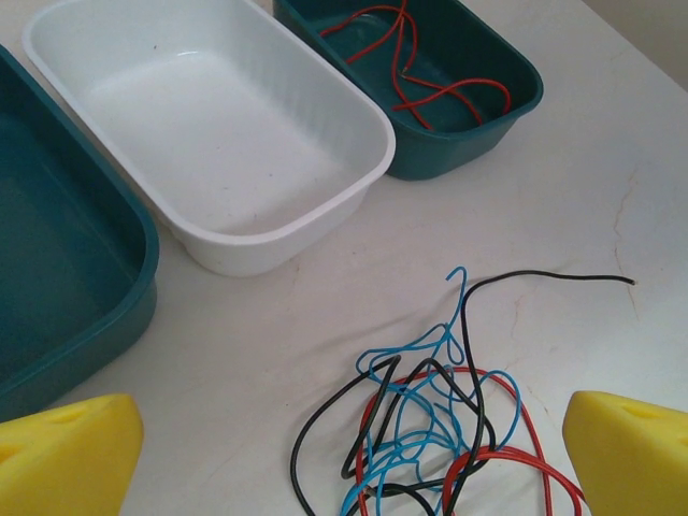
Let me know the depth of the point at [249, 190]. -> about 316 millimeters
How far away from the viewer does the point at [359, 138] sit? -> about 314 millimeters
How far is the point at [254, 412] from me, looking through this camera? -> about 240 millimeters
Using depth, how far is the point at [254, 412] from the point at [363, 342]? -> about 80 millimeters
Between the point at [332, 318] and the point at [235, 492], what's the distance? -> about 113 millimeters
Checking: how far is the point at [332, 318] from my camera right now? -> about 278 millimeters
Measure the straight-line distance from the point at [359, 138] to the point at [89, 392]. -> about 237 millimeters
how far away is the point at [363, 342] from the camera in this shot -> about 274 millimeters
